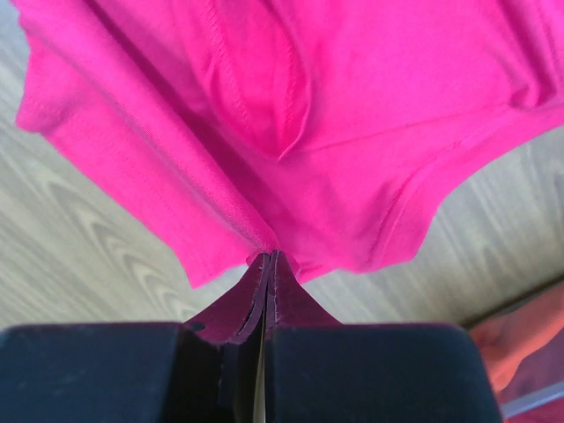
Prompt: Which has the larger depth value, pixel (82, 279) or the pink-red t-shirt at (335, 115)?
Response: Pixel (82, 279).

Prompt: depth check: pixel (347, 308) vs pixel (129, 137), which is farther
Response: Pixel (347, 308).

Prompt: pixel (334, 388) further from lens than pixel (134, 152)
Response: No.

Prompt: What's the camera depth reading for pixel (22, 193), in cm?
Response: About 22.5 cm.

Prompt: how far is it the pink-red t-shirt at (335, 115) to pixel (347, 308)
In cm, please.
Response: About 14.7 cm.

